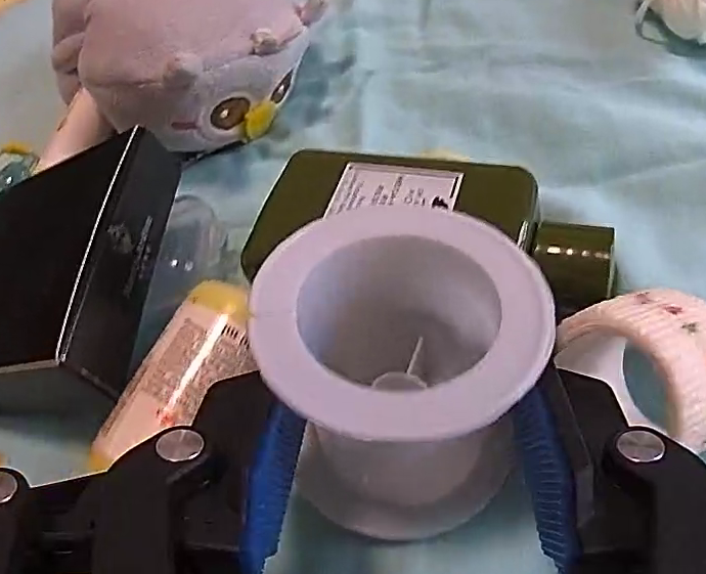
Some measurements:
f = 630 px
Find a white plastic cup and give the pixel. Answer: (404, 321)
Measure how much further back pixel (23, 195) is relative to pixel (359, 538). (in centimetres) Answer: ~4.9 centimetres.
Camera distance of the black box in centimetres? Answer: ~13.5 centimetres.
Is distance camera to the dark green bottle at pixel (404, 210) smaller than 20 centimetres? Write 1 for yes and 0 for no. Answer: 1
Locate a grey owl plush with one point. Answer: (176, 52)
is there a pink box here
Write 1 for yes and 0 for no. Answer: 0
Distance of pixel (43, 432) relative to pixel (108, 237) in centimetres? Answer: ~6.0 centimetres.
